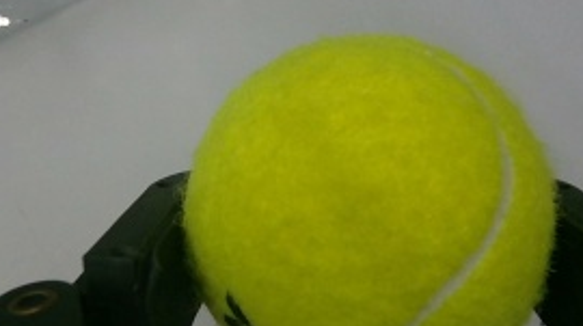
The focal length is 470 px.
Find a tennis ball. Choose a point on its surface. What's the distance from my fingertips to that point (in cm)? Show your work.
Where the fingertips would meet: pixel (355, 201), depth ~ 11.2 cm
Tennis ball: pixel (368, 219), depth ~ 6.2 cm
Forward = object depth - fingertip depth = 6.2 - 11.2 = -5.0 cm
Right of the fingertips ~ -0.2 cm
Down from the fingertips ~ -0.1 cm
Total distance = sqrt(forward**2 + right**2 + down**2) = sqrt((-5.0)**2 + (-0.2)**2 + (-0.1)**2) = 5.0 cm
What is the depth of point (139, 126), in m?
0.194
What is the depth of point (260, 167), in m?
0.067
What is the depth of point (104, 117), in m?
0.196
